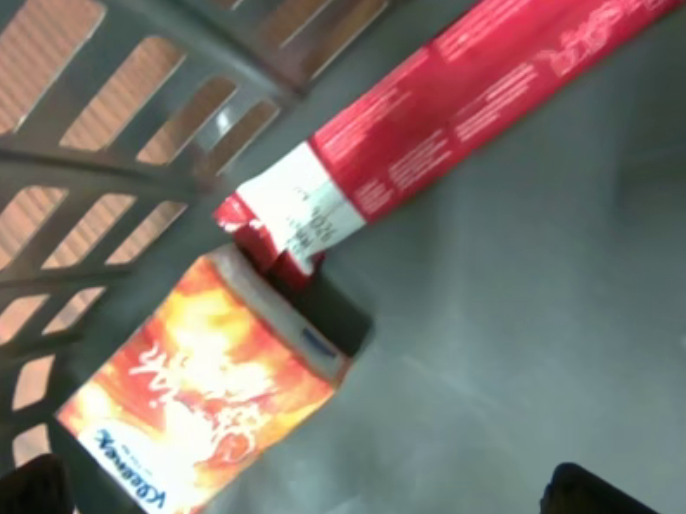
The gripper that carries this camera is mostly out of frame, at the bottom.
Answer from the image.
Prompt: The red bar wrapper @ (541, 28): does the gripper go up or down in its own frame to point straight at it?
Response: Up.

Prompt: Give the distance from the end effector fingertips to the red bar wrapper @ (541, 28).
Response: 122mm.

